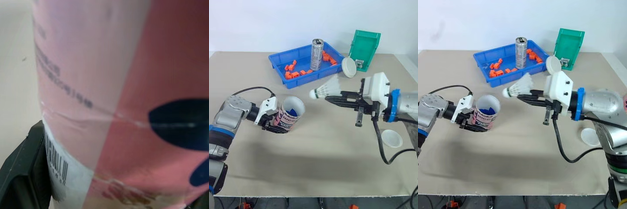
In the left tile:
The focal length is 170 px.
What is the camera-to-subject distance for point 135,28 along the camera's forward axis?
0.181 ft

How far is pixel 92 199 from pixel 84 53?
51 mm

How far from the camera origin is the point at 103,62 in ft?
0.195

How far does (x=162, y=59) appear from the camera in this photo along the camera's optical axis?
0.056 meters

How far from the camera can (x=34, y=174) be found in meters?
0.059

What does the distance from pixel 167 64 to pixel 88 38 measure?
1.09 inches

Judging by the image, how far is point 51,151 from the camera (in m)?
0.062

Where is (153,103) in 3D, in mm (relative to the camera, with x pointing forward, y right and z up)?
(56, 16, 0)

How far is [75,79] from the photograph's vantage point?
2.38 inches

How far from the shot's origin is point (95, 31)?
0.187 feet

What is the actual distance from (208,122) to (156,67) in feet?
0.081

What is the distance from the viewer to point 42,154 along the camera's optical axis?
6.4 cm

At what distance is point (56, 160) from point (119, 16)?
5.3 centimetres

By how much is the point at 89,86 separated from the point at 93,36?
0.017m

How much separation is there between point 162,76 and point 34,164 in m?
0.053

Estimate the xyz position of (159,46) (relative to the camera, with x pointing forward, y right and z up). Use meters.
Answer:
(0.056, 0.018, 0.019)

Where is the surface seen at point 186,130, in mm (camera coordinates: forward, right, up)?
(58, 27, -8)

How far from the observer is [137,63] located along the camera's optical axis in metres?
0.058
